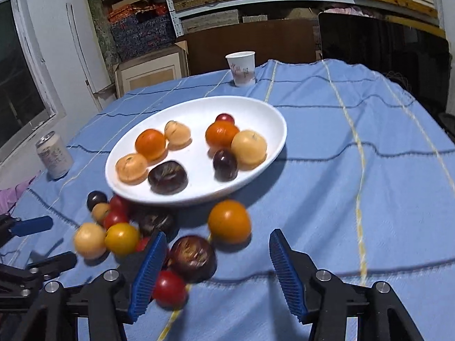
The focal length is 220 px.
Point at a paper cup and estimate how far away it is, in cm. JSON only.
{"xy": [241, 61], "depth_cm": 45.7}
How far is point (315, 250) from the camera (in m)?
0.164
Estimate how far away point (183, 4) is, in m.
1.053
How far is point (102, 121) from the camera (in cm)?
53.8
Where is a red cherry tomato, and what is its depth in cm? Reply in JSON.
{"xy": [169, 291], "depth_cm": 14.4}
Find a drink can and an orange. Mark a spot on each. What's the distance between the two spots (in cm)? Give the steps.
Drink can: at (53, 153), depth ≈ 33.8 cm
Orange: at (150, 143), depth ≈ 28.6 cm
Gap in the image plane ≈ 23.8 cm
Depth gap = 33.8 - 28.6 = 5.2 cm
Distance = sqrt(gap in the image plane^2 + depth gap^2) = sqrt(23.8^2 + 5.2^2) = 24.4 cm
